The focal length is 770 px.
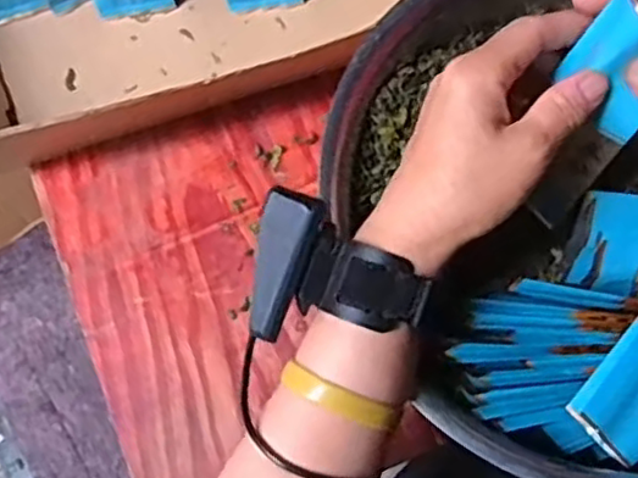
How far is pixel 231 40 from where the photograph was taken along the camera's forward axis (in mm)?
581

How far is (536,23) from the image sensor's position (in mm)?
357

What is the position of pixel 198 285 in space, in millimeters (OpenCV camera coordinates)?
(-77, 32, 519)

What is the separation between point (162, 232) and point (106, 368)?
97mm

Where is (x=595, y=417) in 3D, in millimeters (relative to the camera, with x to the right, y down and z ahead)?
(140, 90, 373)

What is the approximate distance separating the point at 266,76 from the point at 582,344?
261 millimetres

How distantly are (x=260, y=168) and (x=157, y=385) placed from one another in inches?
6.33

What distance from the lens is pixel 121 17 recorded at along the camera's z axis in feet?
1.959

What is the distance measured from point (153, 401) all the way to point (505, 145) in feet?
0.915

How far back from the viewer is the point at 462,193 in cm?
34.1

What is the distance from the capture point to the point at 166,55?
0.580 m

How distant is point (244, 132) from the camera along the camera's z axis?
0.557m

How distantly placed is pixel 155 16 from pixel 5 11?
0.349ft

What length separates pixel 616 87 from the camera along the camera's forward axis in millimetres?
361

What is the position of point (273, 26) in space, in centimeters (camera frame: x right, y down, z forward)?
(-3.0, -15.5, 58.5)

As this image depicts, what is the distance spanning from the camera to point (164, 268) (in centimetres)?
52.5

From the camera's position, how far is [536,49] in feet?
1.168
